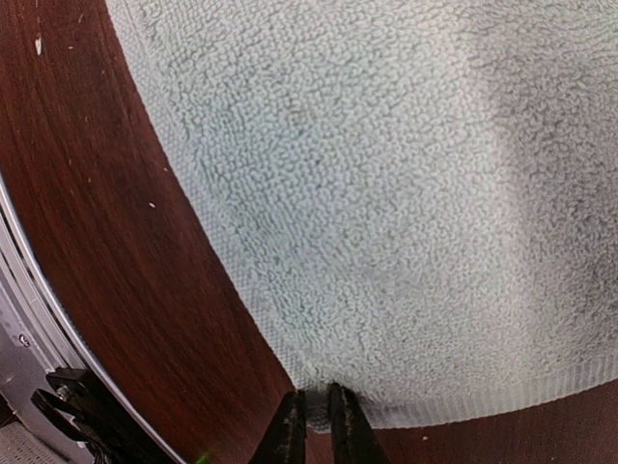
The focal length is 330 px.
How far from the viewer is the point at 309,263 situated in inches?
2.93

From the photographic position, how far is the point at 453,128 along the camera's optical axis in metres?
0.056

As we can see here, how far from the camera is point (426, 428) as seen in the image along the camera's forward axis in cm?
9.1

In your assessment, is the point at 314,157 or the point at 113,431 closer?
the point at 314,157

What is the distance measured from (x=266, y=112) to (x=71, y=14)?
0.077 m

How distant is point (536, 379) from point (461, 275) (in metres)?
0.044

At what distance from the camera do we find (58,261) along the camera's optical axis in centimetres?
10.8

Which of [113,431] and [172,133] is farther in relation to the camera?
[113,431]

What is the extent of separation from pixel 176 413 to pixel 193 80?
5.42 inches

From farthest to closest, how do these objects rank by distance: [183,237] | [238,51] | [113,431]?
[113,431] > [183,237] > [238,51]

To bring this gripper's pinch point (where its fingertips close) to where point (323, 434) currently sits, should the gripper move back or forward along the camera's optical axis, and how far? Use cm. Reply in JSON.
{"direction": "back", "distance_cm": 2.6}

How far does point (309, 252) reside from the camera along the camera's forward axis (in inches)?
2.89

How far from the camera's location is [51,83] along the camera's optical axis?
77 mm

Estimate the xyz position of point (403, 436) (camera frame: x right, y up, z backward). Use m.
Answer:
(0.031, -0.071, -0.095)

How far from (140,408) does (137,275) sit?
95mm

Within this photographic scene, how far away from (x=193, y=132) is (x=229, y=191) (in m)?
0.016

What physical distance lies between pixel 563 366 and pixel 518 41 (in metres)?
0.082

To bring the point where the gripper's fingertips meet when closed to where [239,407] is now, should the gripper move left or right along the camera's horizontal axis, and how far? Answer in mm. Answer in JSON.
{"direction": "left", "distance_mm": 29}

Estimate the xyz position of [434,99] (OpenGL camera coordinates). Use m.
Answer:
(0.022, 0.024, -0.055)

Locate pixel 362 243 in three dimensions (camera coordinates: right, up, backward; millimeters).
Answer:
(10, -3, -69)

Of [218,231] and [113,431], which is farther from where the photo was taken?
[113,431]

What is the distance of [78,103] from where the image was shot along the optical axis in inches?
3.02

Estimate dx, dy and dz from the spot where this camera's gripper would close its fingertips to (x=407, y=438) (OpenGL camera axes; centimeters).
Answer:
(3.1, -1.7, -0.2)

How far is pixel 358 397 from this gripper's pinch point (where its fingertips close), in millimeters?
13

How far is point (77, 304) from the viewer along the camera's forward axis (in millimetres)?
115

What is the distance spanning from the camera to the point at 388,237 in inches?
2.66

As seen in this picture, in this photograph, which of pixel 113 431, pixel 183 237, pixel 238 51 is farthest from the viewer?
pixel 113 431
